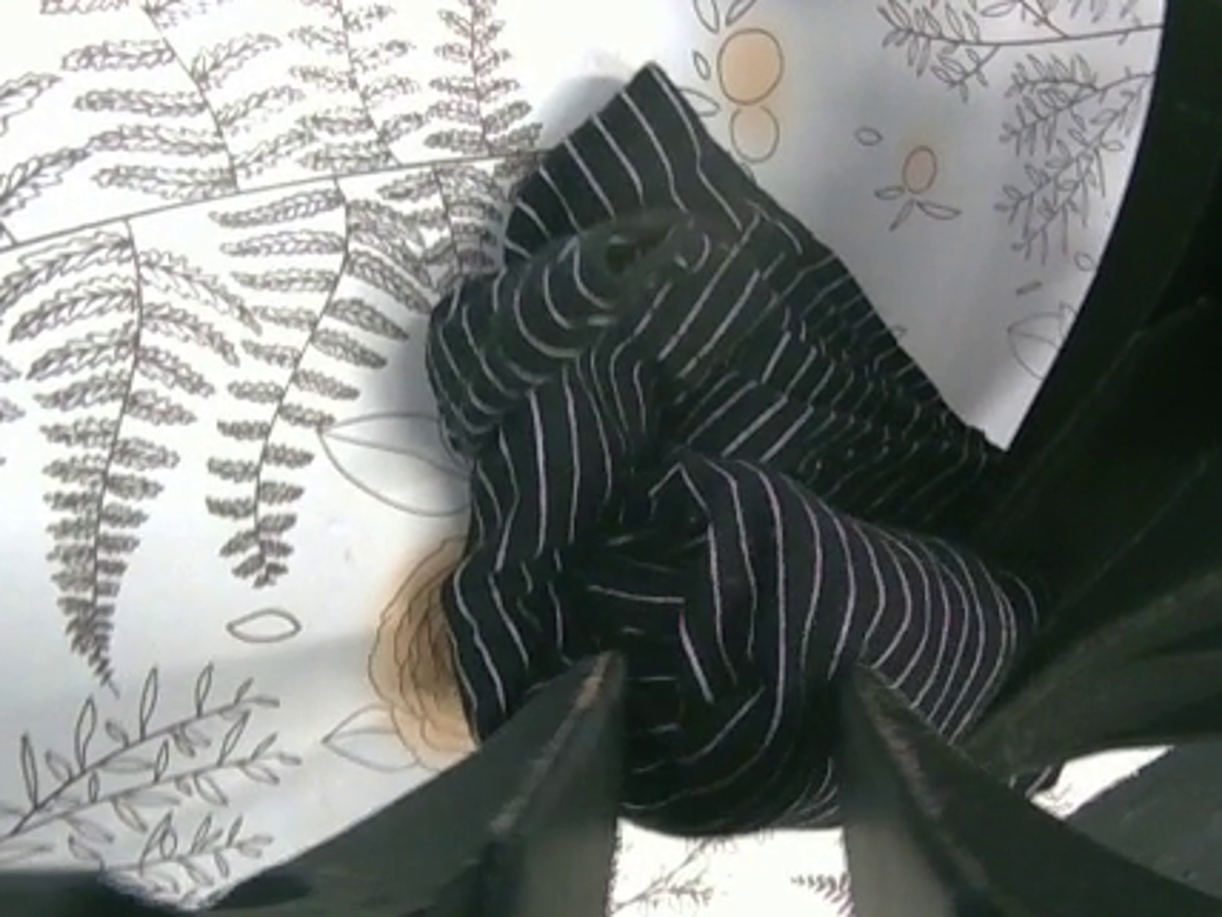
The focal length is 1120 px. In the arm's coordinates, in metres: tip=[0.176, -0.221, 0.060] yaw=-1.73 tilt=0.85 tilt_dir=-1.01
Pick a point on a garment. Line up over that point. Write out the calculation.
Garment: at (732, 484)
Where the gripper would land: (726, 685)
Offset right in the image: about 0.004 m
Offset up in the image: about 0.026 m
Image right, in the arm's axes = (cos(yaw), sin(yaw)) = (cos(-1.73), sin(-1.73)) = (-0.159, -0.987)
Image up, in the arm's axes = (-sin(yaw), cos(yaw)) = (0.987, -0.159)
Move = offset right * image right + offset up * image up = 0.004 * (-0.159, -0.987) + 0.026 * (0.987, -0.159) = (0.025, -0.008) m
Target = tip + move = (0.176, -0.221) + (0.025, -0.008) = (0.201, -0.229) m
Length of the move = sqrt(0.025^2 + (-0.008)^2) = 0.026 m
Already lined up (within 0.02 m)? 0.026 >= 0.02, so no
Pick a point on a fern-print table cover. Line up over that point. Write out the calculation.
Fern-print table cover: at (192, 112)
Where the gripper would land: (726, 685)
Offset right in the image: about -0.045 m
Offset up in the image: about 0.072 m
Image right, in the arm's axes = (cos(yaw), sin(yaw)) = (cos(-1.73), sin(-1.73)) = (-0.159, -0.987)
Image up, in the arm's axes = (-sin(yaw), cos(yaw)) = (0.987, -0.159)
Move = offset right * image right + offset up * image up = -0.045 * (-0.159, -0.987) + 0.072 * (0.987, -0.159) = (0.078, 0.033) m
Target = tip + move = (0.176, -0.221) + (0.078, 0.033) = (0.254, -0.188) m
Length of the move = sqrt(0.078^2 + 0.033^2) = 0.085 m
Already lined up (within 0.02 m)? 0.085 >= 0.02, so no
